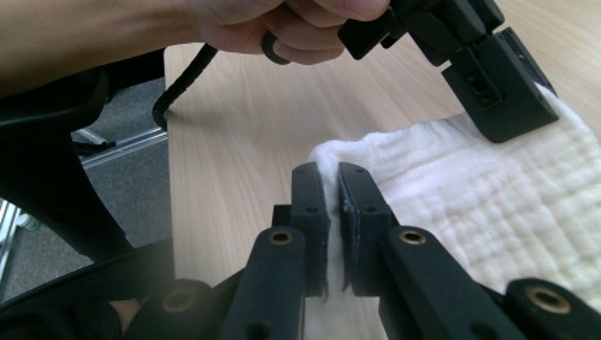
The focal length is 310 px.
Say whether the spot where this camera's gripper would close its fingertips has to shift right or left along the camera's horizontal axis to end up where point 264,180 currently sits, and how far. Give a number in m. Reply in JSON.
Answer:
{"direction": "left", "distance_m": 0.035}

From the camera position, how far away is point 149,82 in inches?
59.64

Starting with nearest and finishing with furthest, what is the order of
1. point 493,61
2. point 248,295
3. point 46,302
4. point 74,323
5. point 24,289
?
point 248,295 → point 493,61 → point 74,323 → point 46,302 → point 24,289

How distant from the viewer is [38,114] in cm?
23.1

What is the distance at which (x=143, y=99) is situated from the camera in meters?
1.440

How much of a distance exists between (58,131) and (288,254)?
265 mm

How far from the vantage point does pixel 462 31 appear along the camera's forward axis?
0.115 m

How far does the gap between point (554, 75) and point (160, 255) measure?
16.90 inches

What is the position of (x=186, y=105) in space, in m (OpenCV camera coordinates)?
(-0.109, -0.062, 0.295)

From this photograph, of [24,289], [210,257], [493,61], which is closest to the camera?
[493,61]

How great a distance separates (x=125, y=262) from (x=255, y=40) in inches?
12.80

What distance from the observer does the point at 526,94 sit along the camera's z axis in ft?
0.312

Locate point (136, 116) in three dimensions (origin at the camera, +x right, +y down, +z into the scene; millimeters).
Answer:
(-729, -236, 1370)

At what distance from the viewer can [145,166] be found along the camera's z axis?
1175mm

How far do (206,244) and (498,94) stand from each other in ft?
0.583

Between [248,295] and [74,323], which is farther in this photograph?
[74,323]

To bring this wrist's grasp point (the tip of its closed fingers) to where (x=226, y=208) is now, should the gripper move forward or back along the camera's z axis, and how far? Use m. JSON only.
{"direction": "forward", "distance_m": 0.104}

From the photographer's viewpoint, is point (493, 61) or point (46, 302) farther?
point (46, 302)

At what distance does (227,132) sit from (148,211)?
36.49 inches

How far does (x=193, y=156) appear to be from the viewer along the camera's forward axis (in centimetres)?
25.2

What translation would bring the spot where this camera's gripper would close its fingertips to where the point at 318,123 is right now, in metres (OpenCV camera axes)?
(0.006, -0.044, 0.142)

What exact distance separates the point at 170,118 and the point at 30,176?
0.144 m

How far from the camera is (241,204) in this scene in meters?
0.216

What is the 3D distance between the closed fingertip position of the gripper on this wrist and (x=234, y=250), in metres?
0.107

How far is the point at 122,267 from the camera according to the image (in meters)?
0.369

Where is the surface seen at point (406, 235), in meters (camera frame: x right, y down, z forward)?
(0.023, 0.015, 0.068)

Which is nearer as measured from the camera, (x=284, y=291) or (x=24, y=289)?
(x=284, y=291)
